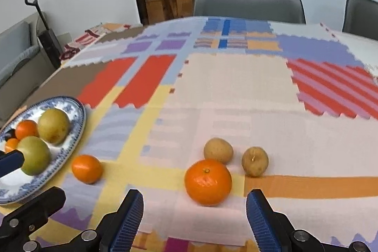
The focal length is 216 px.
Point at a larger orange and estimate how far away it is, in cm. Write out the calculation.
Position in the image: (208, 182)
Opposite edges: (195, 163), (221, 202)
Size in the image = √((221 − 195)² + (202 − 163)²) = 47 px
Real size ≈ 3.9 cm
Depth = focal length × real size ÷ size in the image = 216 × 3.9 ÷ 47 = 17.9 cm
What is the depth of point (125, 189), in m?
0.203
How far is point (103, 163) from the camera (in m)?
0.230
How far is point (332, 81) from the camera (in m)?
0.305
